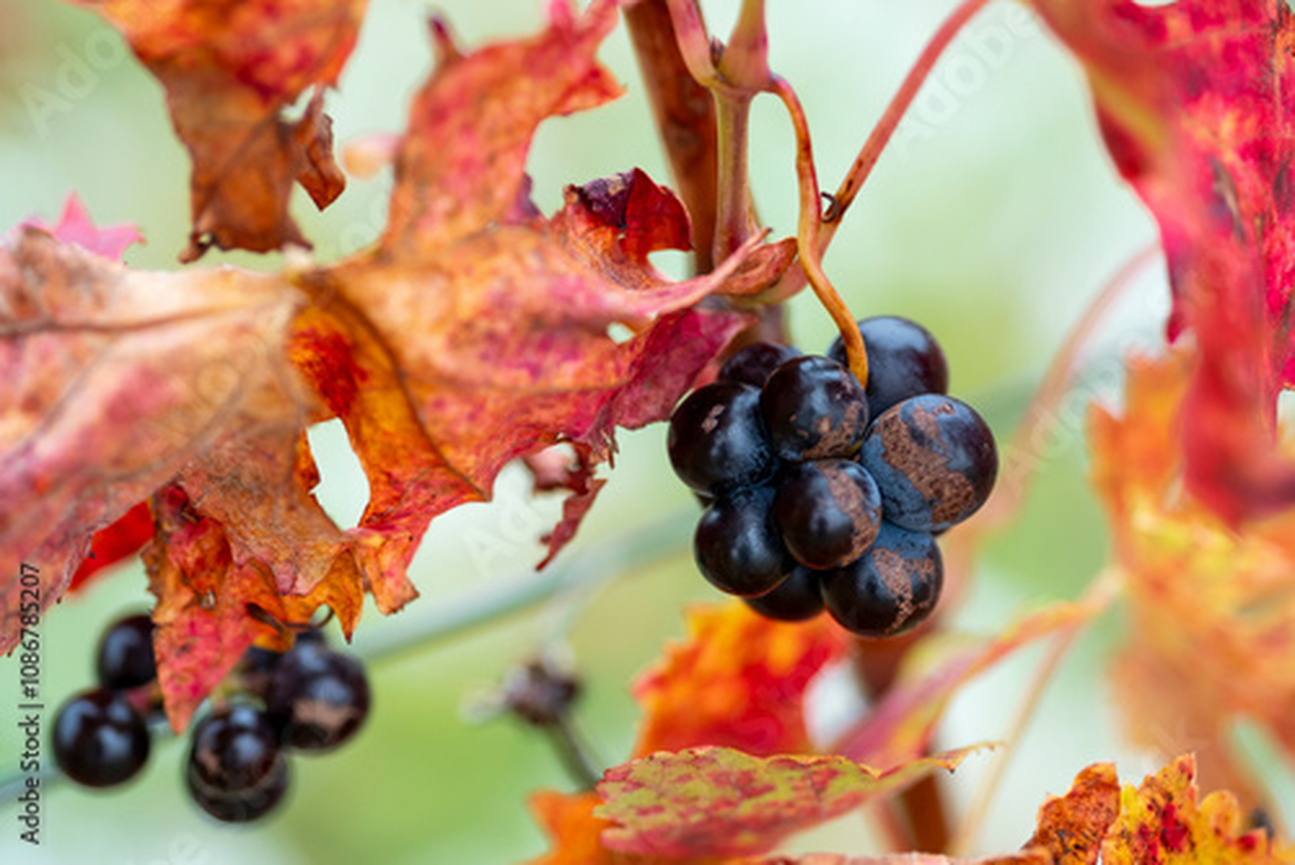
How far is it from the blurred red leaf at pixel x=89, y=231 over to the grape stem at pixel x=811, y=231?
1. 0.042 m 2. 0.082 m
2.

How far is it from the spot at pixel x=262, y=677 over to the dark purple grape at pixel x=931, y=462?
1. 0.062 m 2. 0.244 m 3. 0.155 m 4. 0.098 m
4.

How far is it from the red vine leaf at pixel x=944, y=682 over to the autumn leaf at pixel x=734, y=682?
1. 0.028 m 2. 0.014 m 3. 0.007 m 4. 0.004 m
1.

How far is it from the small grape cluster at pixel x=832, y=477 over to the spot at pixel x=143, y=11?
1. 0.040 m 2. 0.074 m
2.

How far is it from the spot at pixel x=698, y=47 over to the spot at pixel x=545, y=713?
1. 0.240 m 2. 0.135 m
2.

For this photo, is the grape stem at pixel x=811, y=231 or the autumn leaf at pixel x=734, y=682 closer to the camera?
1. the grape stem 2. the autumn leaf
1.

